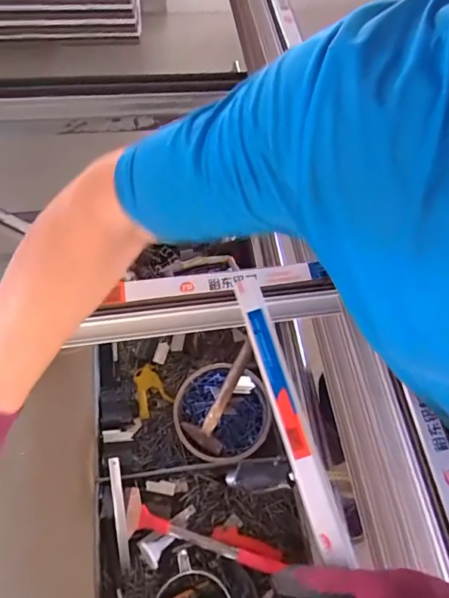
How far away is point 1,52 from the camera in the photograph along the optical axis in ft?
7.44

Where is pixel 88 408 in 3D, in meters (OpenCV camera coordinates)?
(-0.424, 0.342, 1.387)

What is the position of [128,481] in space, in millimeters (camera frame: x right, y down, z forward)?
(-195, 370, 899)

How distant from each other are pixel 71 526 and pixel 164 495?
1.975ft

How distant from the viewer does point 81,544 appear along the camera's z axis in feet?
4.29

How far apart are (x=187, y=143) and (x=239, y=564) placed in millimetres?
837

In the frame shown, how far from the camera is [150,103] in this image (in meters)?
1.01

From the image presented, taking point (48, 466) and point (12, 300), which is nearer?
point (12, 300)

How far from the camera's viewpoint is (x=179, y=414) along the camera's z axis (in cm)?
95.7

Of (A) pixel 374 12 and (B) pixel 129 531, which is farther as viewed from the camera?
(B) pixel 129 531

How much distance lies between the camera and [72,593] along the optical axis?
1.24 metres

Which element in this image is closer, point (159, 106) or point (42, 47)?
point (159, 106)

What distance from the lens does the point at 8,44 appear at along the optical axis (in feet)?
7.25

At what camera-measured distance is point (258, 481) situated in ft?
2.75

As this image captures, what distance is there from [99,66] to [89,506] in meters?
2.12

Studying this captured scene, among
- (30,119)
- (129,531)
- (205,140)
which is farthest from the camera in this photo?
(30,119)

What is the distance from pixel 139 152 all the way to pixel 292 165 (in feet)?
0.48

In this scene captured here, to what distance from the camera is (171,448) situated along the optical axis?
961 mm

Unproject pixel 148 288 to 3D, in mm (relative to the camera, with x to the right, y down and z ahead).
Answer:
(-90, -12, 525)

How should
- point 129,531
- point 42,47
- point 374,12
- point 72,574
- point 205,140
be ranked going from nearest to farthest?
point 374,12 < point 205,140 < point 129,531 < point 72,574 < point 42,47

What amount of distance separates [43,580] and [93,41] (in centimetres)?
230.5

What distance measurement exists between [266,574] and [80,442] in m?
0.74

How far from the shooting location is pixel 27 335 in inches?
16.76
